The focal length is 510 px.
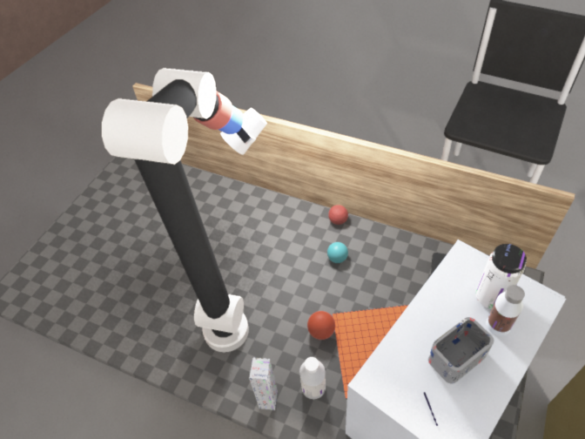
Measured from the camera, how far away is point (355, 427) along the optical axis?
3.384 ft

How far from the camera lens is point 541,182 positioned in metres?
2.541

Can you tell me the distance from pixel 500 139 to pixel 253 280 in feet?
4.282

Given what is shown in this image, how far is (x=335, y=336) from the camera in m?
1.258

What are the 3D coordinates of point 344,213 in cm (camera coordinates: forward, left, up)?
(144.0, -14.7, 1.6)

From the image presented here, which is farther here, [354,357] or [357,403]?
[354,357]

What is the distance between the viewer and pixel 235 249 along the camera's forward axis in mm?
1446

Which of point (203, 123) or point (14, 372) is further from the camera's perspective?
point (14, 372)

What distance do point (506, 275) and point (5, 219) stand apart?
8.276ft

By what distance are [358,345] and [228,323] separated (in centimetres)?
32.2

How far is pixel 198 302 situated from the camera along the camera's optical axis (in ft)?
3.859

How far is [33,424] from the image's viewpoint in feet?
6.403

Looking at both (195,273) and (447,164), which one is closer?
(195,273)

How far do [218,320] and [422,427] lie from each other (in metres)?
0.512

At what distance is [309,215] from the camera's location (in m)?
1.506

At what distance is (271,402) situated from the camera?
112.0 cm

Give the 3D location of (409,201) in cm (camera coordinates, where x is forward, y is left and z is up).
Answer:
(156.4, -36.1, 5.5)
